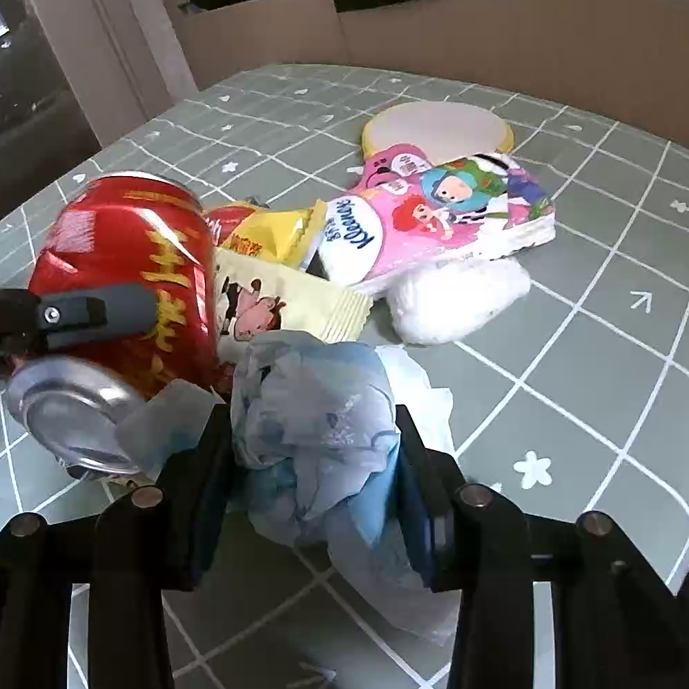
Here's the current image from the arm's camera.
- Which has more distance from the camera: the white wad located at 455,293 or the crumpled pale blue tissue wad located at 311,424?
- The white wad.
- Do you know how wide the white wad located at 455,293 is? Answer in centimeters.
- 2.9 centimeters.
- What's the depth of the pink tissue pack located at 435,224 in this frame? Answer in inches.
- 6.8 inches.
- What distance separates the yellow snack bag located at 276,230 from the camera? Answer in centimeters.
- 17.8 centimeters.
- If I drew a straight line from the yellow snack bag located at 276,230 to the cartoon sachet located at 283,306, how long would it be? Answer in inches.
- 1.5 inches.
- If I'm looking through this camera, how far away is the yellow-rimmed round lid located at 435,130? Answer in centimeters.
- 25.6 centimeters.
